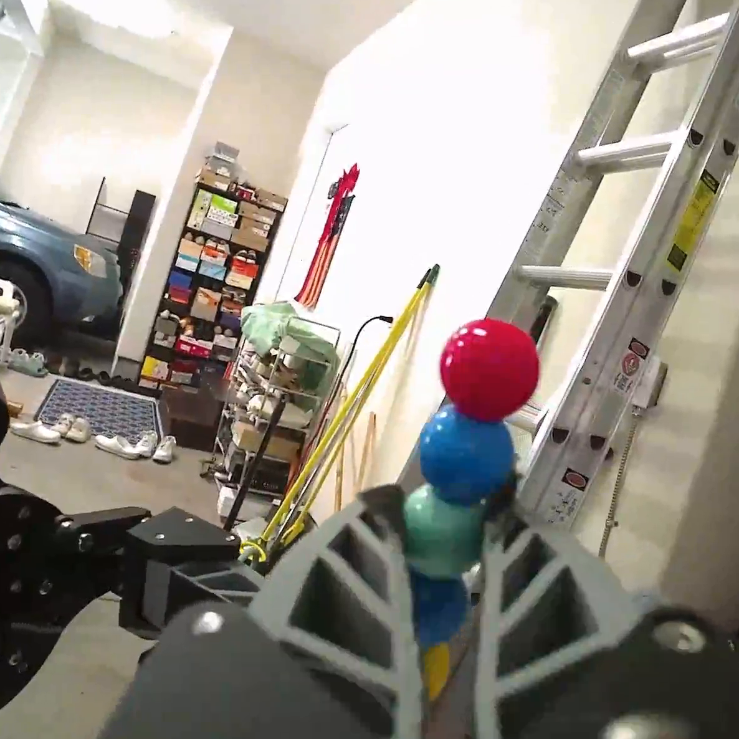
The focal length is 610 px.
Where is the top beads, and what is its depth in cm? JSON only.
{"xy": [490, 374], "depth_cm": 9.4}
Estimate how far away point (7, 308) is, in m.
4.090
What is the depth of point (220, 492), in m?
3.138
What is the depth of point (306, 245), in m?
4.251
